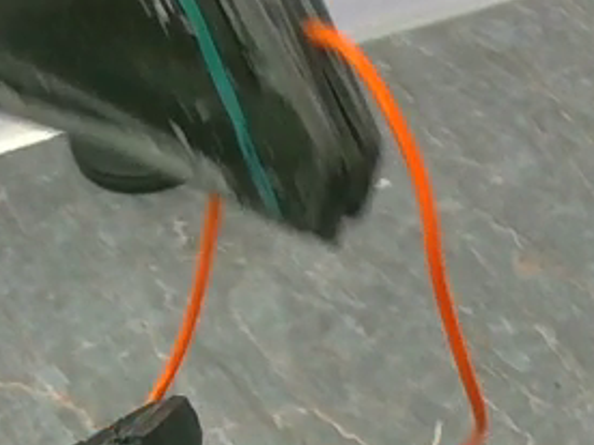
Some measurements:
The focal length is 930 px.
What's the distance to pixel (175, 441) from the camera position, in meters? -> 0.143 meters
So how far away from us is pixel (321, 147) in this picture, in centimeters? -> 12.1 centimeters
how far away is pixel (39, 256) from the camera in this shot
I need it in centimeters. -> 69.3 centimeters
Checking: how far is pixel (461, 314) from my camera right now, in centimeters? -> 61.5 centimeters
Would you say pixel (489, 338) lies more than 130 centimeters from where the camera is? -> no
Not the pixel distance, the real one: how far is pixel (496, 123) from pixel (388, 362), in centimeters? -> 22.8 centimeters
